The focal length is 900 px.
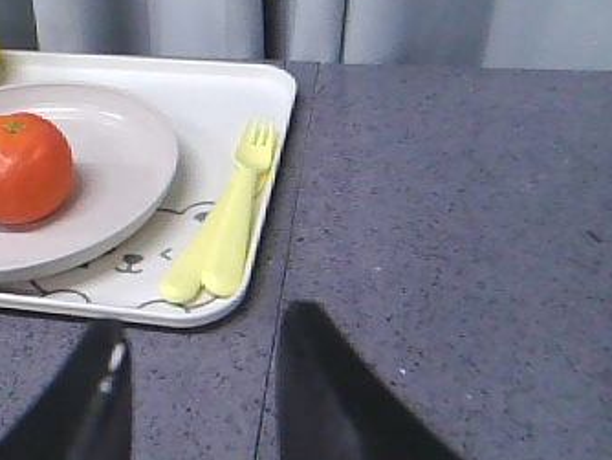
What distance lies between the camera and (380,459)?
0.082 metres

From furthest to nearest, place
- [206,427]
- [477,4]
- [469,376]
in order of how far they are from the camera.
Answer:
[477,4] → [469,376] → [206,427]

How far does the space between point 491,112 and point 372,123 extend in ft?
0.268

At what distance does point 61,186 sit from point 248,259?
12.0cm

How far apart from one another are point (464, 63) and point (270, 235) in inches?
10.27

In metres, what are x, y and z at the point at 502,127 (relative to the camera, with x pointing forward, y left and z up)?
(0.619, -0.130, 0.069)

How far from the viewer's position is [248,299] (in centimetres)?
48.9

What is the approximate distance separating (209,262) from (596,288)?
0.202 metres

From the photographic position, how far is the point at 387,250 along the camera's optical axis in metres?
0.522

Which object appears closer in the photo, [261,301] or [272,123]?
[261,301]

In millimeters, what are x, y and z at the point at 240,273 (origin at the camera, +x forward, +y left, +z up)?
(485, 35, -23)

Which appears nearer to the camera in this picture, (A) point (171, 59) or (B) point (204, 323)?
(B) point (204, 323)

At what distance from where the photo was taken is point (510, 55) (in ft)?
2.283

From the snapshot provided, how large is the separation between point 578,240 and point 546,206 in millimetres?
33

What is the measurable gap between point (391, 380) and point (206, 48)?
349 mm

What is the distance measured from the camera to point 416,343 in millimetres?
467

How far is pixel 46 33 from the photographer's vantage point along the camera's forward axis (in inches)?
27.64

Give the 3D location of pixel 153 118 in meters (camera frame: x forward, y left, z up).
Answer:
(0.593, 0.102, 0.074)

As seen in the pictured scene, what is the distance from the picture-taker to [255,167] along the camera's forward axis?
559 mm

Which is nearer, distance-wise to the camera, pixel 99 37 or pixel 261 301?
pixel 261 301

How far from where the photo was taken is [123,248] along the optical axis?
51.5 cm

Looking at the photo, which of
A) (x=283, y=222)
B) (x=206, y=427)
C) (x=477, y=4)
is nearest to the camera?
(x=206, y=427)

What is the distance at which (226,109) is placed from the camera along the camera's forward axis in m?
0.632
